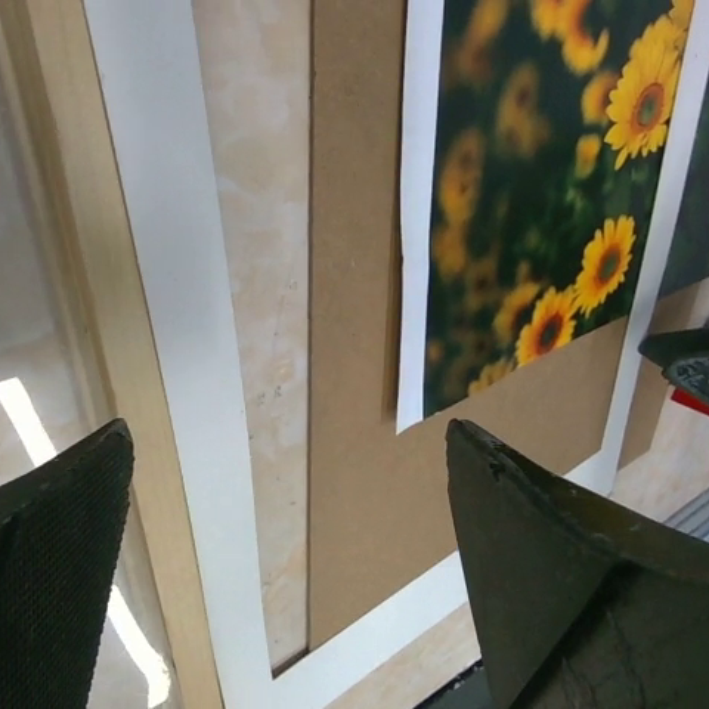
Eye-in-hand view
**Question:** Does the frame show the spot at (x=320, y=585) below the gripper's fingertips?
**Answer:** Yes.

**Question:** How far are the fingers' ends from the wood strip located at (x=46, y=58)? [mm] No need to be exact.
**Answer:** ~103mm.

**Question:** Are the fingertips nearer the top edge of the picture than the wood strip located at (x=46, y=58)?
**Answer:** No.

